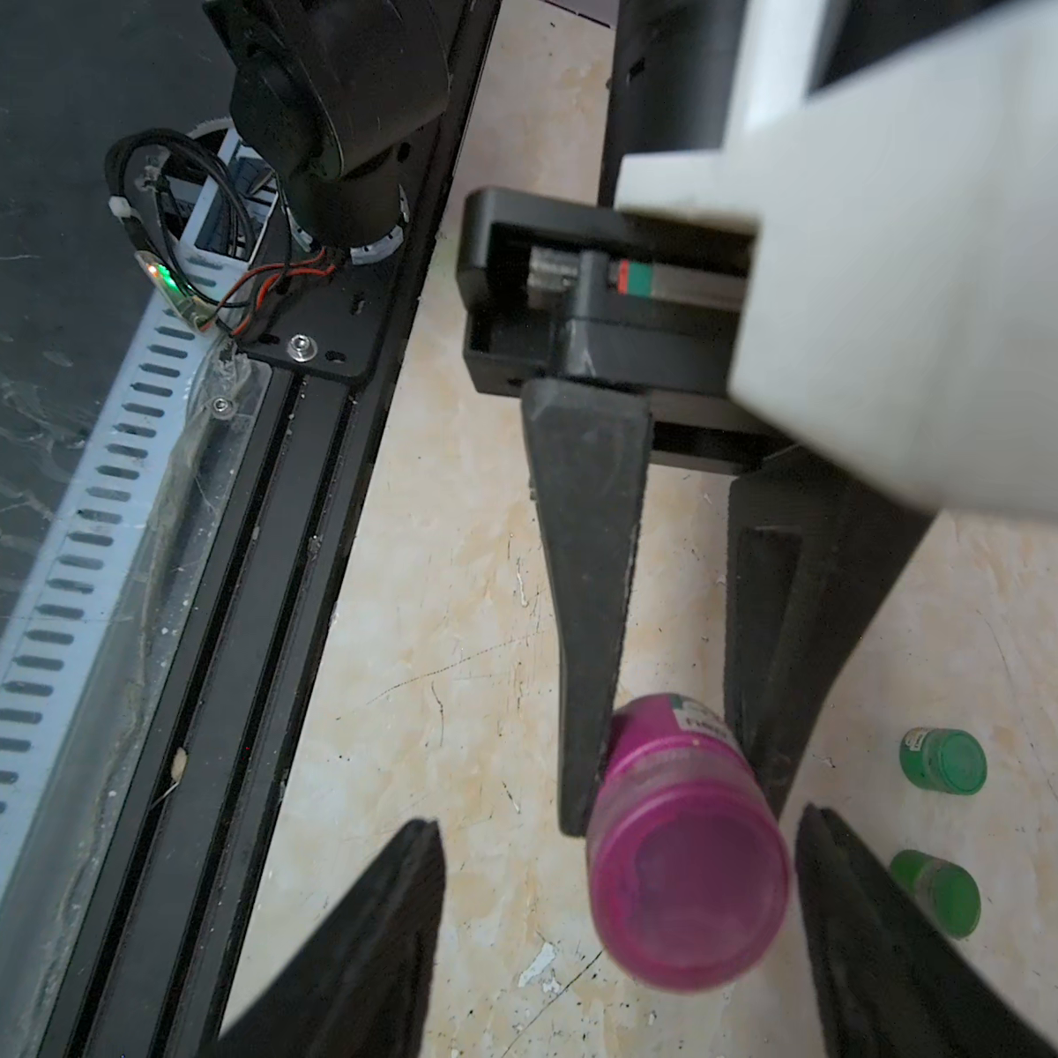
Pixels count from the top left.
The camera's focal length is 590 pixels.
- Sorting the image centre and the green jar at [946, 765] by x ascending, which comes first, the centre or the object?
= the centre
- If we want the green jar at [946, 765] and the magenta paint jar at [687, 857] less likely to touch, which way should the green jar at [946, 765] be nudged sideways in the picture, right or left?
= right
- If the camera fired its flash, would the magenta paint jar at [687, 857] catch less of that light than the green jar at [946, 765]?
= no
